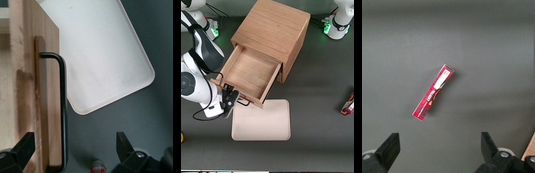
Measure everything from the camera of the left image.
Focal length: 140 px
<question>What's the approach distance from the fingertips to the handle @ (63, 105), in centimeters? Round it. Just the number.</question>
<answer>2</answer>
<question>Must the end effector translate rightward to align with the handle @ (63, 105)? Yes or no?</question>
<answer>No.</answer>
